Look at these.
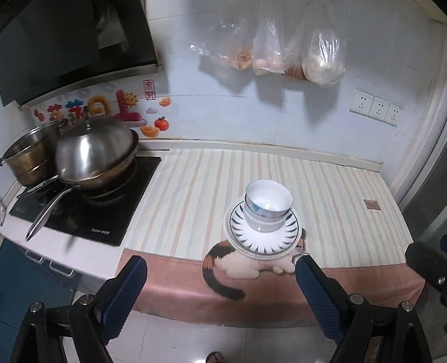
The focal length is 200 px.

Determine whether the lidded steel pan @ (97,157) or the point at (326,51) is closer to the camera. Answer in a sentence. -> Of the lidded steel pan @ (97,157) and the point at (326,51), the shallower in depth is the point at (326,51).
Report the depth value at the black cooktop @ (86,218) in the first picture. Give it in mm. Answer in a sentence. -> In camera coordinates, the black cooktop @ (86,218) in the first picture has a depth of 551 millimeters.
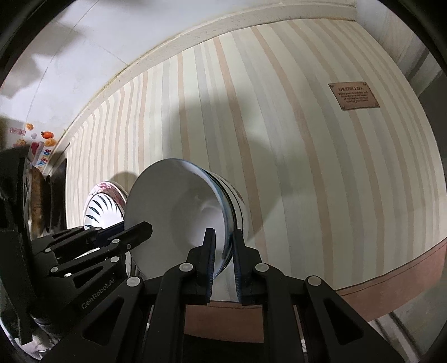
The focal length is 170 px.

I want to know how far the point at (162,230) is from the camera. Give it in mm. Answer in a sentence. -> Seen from the camera, the point at (162,230) lies at a depth of 174 millimeters.
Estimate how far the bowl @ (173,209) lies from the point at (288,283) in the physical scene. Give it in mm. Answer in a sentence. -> The segment joining the point at (288,283) and the bowl @ (173,209) has a length of 139 millimeters.
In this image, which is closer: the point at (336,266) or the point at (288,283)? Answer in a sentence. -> The nearer to the camera, of the point at (336,266) and the point at (288,283), is the point at (288,283).
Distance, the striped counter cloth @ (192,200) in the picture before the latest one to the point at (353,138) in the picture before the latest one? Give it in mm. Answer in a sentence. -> Taking depth into account, the striped counter cloth @ (192,200) in the picture before the latest one and the point at (353,138) in the picture before the latest one are 683 millimeters apart.
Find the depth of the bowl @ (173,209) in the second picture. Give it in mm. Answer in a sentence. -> As far as I can tell, the bowl @ (173,209) in the second picture is 177 millimeters from the camera.
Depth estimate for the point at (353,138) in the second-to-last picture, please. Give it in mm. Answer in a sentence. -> From where the picture was taken, the point at (353,138) in the second-to-last picture is about 708 millimeters away.
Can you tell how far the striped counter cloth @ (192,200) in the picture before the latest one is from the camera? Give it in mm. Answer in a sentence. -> Seen from the camera, the striped counter cloth @ (192,200) in the picture before the latest one lies at a depth of 623 millimeters.
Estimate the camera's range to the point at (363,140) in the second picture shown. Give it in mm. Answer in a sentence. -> The distance from the camera to the point at (363,140) in the second picture shown is 169 millimeters.
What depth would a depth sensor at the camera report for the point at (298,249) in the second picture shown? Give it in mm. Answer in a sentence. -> The camera is separated from the point at (298,249) in the second picture shown by 193 millimeters.
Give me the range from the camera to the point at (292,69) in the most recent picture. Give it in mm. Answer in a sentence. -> The depth of the point at (292,69) in the most recent picture is 207 millimeters.
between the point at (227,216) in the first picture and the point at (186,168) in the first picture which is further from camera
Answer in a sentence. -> As for the point at (227,216) in the first picture and the point at (186,168) in the first picture, the farther away is the point at (186,168) in the first picture.
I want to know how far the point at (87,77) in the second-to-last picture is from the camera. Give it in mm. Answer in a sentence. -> The point at (87,77) in the second-to-last picture sits 534 millimeters from the camera.
